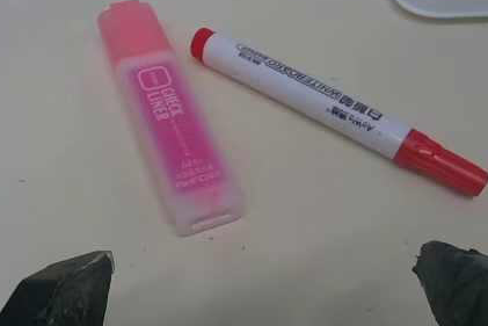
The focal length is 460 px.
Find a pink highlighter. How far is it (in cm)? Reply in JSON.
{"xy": [202, 195], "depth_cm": 14.7}
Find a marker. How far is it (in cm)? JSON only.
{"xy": [292, 87], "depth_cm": 17.5}
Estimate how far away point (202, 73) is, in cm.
19.3
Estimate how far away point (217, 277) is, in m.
0.148
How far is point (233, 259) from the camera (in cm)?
15.2
